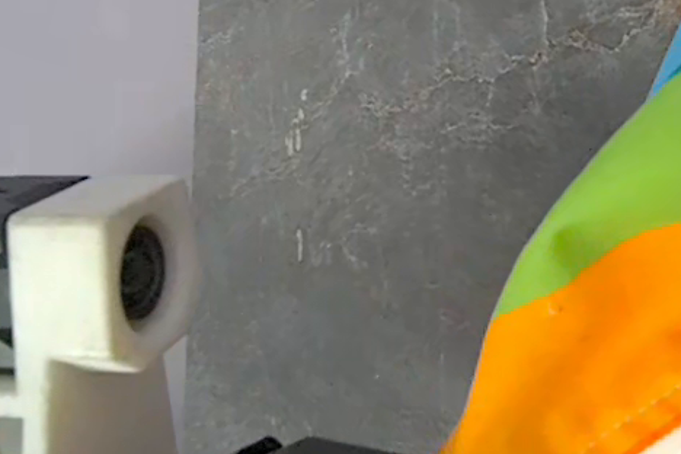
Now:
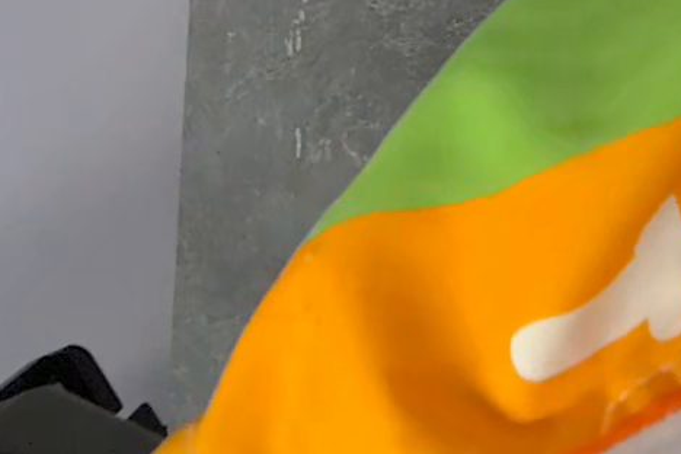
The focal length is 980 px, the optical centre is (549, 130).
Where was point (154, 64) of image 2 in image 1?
[163, 160]
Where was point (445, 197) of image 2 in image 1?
moved
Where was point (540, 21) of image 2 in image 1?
moved
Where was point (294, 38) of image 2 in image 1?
[294, 137]
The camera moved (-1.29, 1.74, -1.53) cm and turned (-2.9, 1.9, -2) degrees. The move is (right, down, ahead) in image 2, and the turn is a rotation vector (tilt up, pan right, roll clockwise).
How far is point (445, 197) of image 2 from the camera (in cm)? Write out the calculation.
Same point in image 1: it moved, so can't triangulate
Depth ~ 12.9 cm
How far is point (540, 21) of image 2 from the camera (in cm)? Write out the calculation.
Same point in image 1: it moved, so can't triangulate
Depth ~ 13.4 cm
